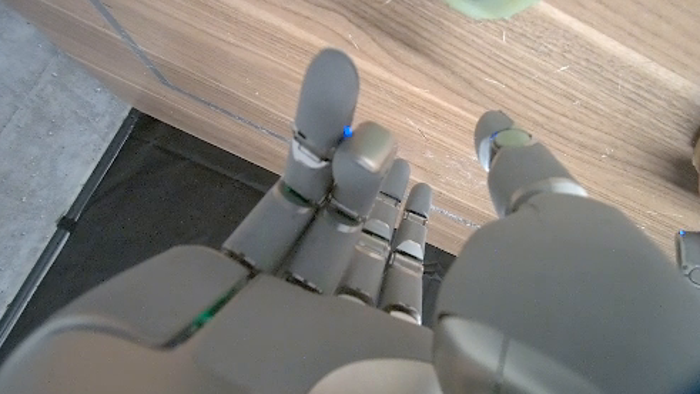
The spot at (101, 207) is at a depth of 747 millimeters.
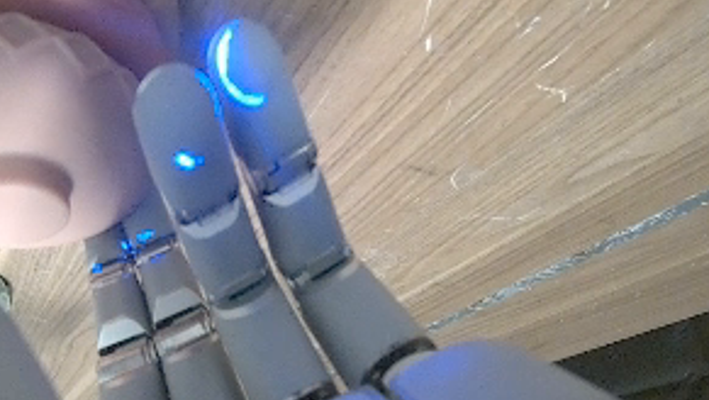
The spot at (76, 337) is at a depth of 357 millimeters.
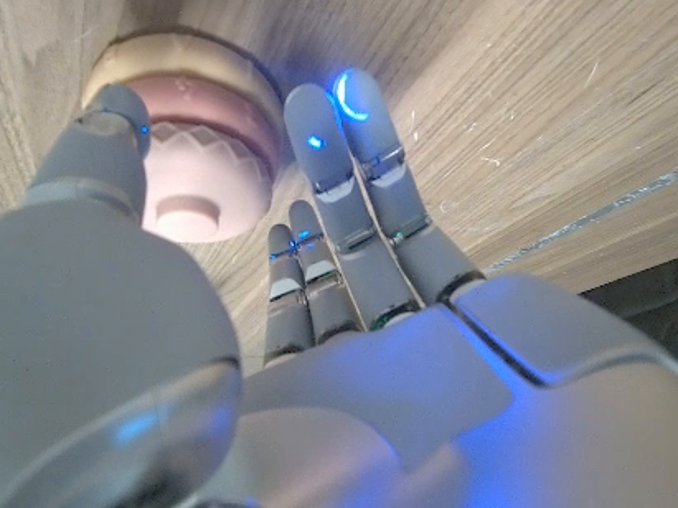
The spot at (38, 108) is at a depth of 171 millimeters.
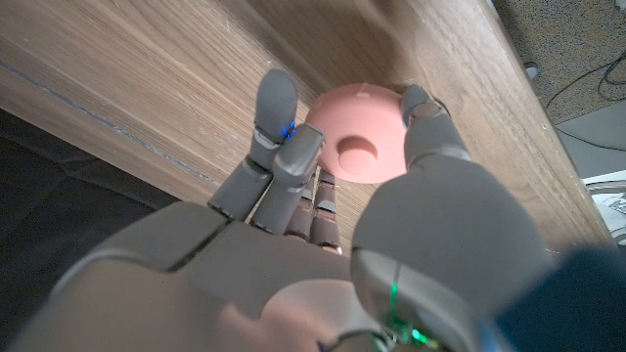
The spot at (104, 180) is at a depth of 553 millimeters.
